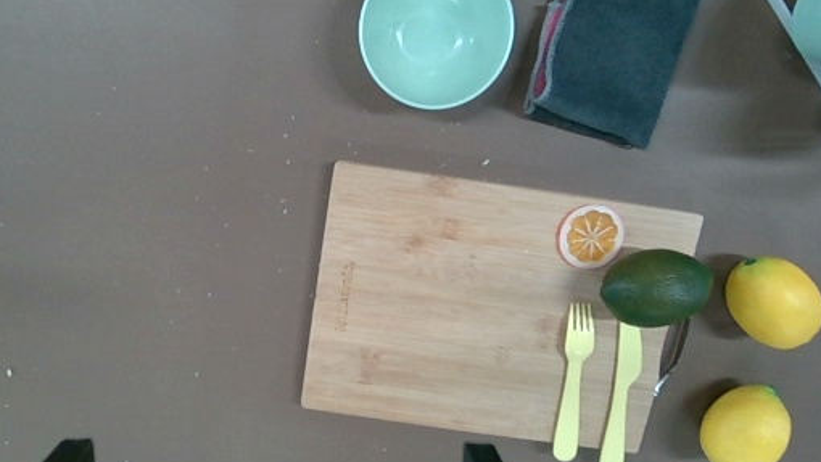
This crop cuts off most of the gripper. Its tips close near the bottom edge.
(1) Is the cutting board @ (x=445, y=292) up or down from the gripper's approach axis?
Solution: down
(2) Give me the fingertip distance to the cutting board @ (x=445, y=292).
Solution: 42.1 centimeters
